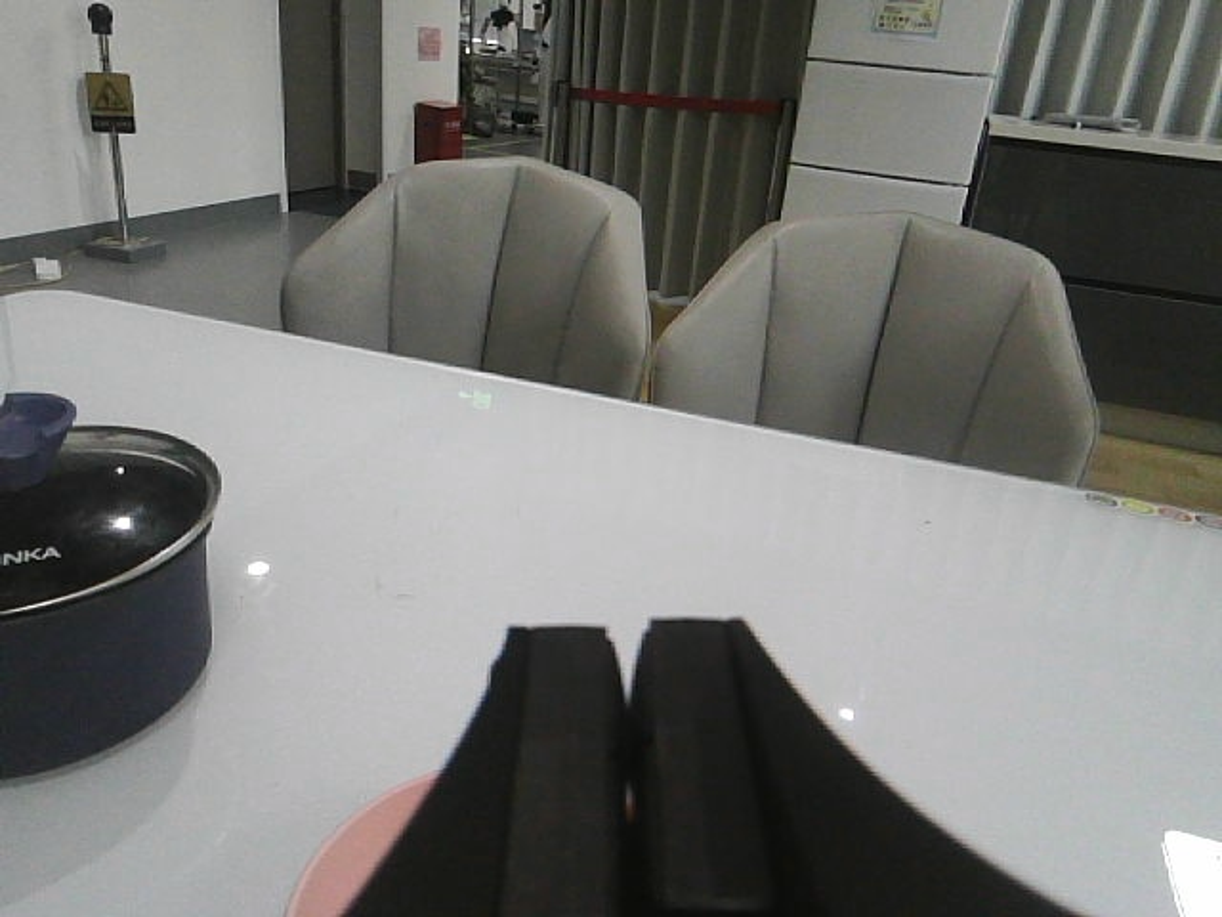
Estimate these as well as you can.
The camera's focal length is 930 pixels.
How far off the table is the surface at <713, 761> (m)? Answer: It's 0.264 m up.
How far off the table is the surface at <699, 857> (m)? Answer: Its height is 0.265 m.
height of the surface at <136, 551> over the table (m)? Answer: Its height is 0.091 m.
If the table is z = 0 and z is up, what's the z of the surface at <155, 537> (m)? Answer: It's 0.090 m up.
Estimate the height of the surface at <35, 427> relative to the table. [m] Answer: Its height is 0.134 m.
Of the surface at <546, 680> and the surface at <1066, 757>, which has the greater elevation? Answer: It's the surface at <546, 680>.
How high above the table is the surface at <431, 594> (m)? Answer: Its height is 0.000 m.
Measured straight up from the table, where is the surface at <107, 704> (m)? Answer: It's 0.029 m up.
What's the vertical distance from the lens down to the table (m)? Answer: It's 0.322 m up.
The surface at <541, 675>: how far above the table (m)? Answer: Its height is 0.264 m.
